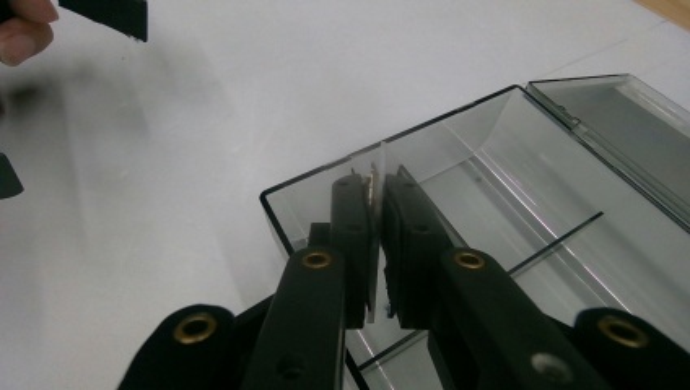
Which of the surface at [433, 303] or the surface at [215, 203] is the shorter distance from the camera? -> the surface at [433, 303]
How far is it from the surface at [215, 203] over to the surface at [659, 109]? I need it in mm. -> roughly 262 mm
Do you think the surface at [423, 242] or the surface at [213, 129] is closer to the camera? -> the surface at [423, 242]
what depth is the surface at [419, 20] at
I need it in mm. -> roughly 257 mm
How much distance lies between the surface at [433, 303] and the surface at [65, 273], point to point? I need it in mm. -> roughly 155 mm
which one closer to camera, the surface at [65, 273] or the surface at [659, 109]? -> the surface at [65, 273]
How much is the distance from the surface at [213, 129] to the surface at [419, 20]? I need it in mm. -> roughly 168 mm
